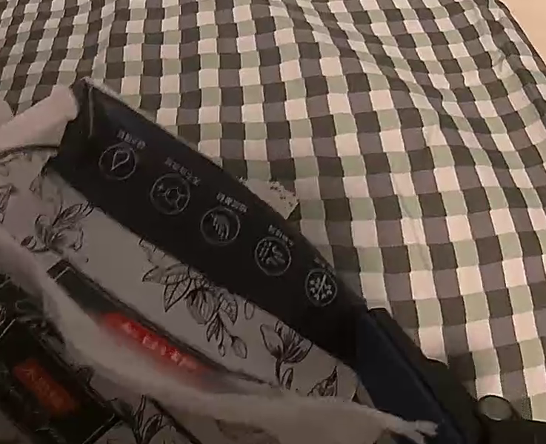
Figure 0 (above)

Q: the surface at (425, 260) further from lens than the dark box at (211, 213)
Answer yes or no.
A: yes
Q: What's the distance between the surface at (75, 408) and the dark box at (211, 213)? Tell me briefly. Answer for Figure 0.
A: About 56 mm.
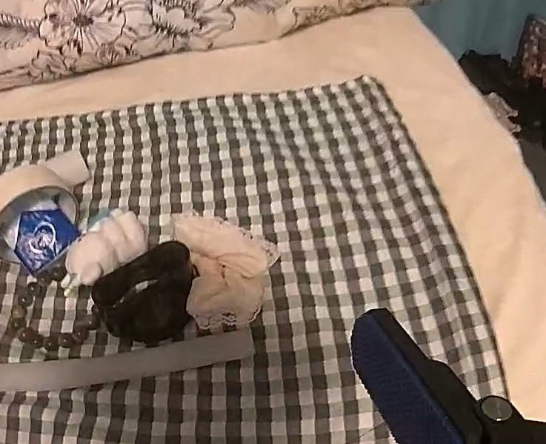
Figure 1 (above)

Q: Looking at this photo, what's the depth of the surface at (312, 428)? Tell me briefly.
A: Roughly 272 mm.
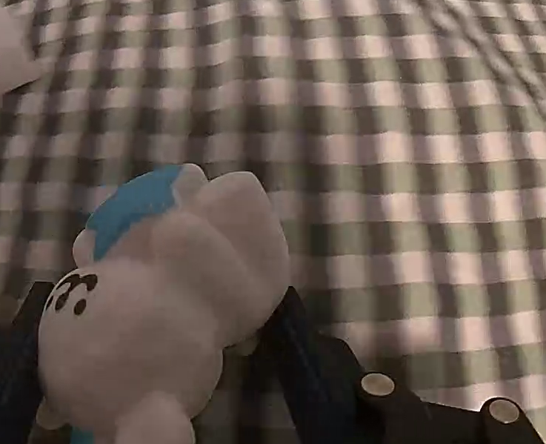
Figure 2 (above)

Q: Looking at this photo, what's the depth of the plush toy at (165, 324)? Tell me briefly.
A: About 78 mm from the camera.
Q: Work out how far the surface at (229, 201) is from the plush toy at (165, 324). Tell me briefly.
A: Close to 27 mm.
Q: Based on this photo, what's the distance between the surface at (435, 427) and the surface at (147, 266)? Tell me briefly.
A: 61 mm
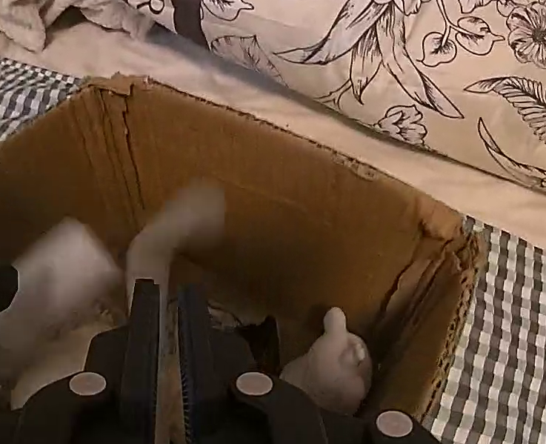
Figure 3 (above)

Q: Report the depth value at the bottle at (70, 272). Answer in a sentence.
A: It's 173 mm away.
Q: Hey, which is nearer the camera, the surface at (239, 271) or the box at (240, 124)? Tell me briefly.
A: The box at (240, 124), I think.
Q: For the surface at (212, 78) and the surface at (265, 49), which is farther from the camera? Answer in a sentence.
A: The surface at (212, 78) is the more distant one.
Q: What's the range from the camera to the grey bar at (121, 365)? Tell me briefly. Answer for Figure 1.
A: Depth: 290 mm.
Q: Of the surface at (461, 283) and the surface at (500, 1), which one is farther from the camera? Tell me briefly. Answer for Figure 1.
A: Farther: the surface at (500, 1)
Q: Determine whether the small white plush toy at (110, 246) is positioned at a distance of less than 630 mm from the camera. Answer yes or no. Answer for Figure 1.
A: yes
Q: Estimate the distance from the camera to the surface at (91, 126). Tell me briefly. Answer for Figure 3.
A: 248 mm, roughly.
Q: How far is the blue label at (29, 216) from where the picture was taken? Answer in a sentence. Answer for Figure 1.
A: It's roughly 326 mm from the lens.
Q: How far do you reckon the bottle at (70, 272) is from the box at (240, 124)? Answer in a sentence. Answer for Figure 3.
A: It's about 107 mm.
